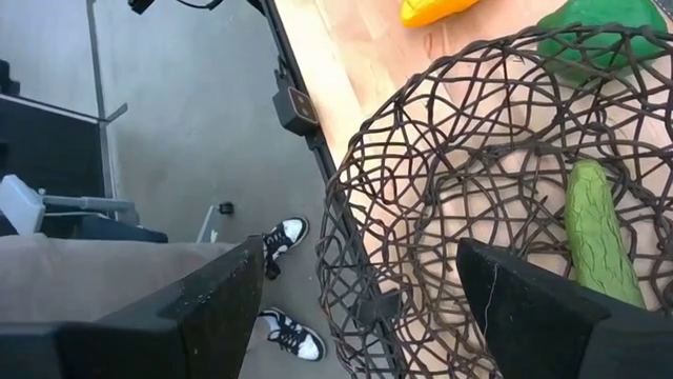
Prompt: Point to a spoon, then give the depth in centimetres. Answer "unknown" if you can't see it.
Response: unknown

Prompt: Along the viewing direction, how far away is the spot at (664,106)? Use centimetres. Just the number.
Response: 23.2

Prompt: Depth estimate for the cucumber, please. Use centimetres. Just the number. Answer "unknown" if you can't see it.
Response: 25.6

